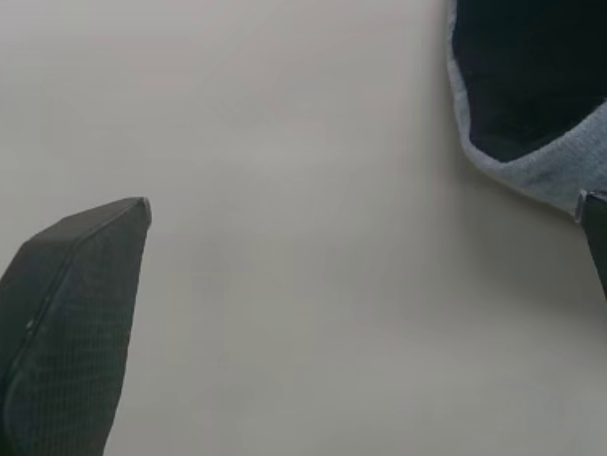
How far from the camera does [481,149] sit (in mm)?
138

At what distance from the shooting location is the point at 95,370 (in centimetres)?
7.6

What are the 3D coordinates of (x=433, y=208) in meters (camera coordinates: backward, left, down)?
(-0.153, -0.032, -0.005)

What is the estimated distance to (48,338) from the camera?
6.4 centimetres

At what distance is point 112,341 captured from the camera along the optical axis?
0.275 feet

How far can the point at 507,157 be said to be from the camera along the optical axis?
0.13 meters

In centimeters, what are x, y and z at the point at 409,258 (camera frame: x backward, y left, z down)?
(-14.8, -2.5, 0.7)

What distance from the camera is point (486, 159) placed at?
0.442 feet

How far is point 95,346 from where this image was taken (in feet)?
0.25

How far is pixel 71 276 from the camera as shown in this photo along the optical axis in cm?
7.0

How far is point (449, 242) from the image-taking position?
0.485ft

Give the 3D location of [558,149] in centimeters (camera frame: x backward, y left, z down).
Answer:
(-11.8, -4.8, -1.5)
